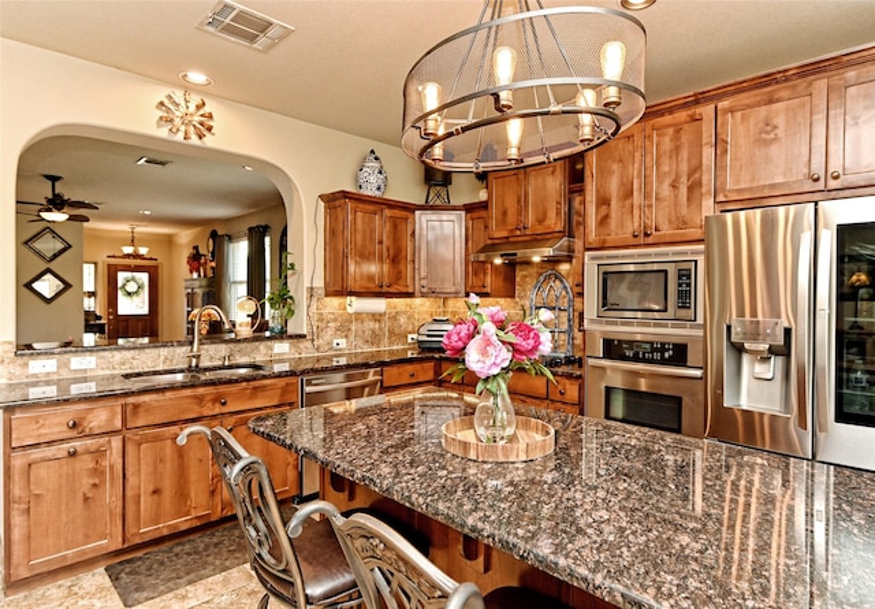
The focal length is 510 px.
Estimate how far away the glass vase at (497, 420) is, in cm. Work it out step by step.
Edges: (500, 392), (500, 444)
Physical size ≈ 15.9 cm
Apparent size = 444 - 392 = 52 px
Distance from the camera = focal length × physical size / apparent size = 510 × 15.9 / 52 = 155.9 cm
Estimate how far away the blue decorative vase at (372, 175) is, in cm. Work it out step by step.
Edges: (372, 149), (372, 196)
Physical size ≈ 39.6 cm
Apparent size = 196 - 149 = 47 px
Distance from the camera = focal length × physical size / apparent size = 510 × 39.6 / 47 = 429.7 cm
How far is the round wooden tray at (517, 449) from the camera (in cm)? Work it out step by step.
Edges: (441, 438), (555, 438)
Physical size ≈ 33.7 cm
Apparent size = 555 - 441 = 114 px
Distance from the camera = focal length × physical size / apparent size = 510 × 33.7 / 114 = 150.8 cm
